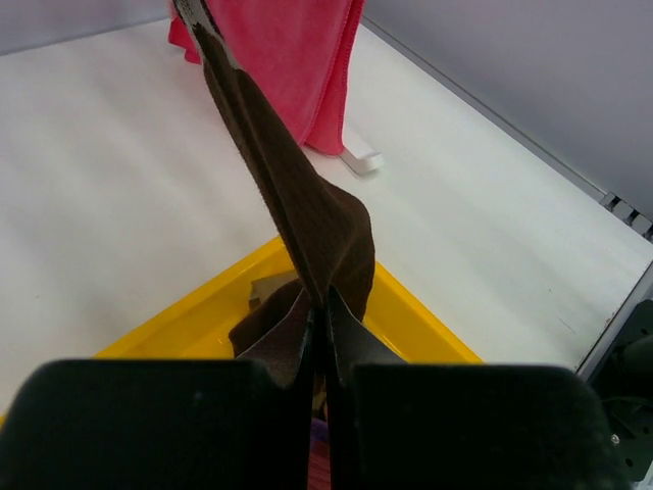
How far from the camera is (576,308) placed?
0.428 m

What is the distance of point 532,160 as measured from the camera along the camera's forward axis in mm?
557

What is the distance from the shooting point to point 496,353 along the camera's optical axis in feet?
1.250

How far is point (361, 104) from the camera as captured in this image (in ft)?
1.825

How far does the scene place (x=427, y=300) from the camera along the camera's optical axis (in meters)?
0.400

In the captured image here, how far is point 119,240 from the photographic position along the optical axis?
0.374 metres

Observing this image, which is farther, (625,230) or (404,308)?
(625,230)

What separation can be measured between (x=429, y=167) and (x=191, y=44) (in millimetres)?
353

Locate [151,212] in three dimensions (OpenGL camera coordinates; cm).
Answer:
(-17.6, 3.4, -39.8)

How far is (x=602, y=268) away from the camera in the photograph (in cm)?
46.7

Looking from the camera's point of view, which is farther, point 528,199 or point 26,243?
point 528,199

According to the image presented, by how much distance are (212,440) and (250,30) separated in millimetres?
520

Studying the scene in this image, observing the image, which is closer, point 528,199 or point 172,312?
point 172,312

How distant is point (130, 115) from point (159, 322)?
0.985 feet

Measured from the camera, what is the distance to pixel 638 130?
0.549 meters

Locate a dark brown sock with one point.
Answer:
(307, 214)

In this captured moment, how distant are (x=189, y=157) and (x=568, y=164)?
1.843 ft

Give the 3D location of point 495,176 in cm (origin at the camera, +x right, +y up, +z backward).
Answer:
(22.1, 9.3, -52.4)
